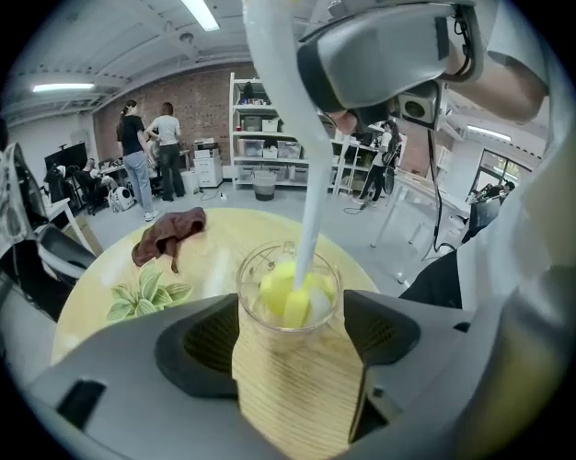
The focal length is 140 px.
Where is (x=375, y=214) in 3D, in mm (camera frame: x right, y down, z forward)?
(1469, -251, 2094)

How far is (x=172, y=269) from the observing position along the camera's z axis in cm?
19.1

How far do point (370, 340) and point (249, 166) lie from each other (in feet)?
8.363

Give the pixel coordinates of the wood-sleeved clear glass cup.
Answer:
(294, 303)

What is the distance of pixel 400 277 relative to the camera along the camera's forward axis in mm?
1008

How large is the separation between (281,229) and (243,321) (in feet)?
0.676

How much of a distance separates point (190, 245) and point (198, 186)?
2684mm

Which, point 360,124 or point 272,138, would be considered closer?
point 360,124

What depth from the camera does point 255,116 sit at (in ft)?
5.952

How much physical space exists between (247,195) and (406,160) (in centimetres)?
357.7

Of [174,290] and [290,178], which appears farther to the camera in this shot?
[290,178]

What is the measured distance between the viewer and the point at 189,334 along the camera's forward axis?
0.046 m

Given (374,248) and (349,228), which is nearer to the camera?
(374,248)

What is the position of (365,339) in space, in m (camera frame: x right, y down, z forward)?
(0.055, 0.078, 0.077)

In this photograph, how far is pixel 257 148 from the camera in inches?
80.64

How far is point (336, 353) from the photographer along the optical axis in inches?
4.96

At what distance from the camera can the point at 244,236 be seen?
285 mm

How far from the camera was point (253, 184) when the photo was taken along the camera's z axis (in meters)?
2.009
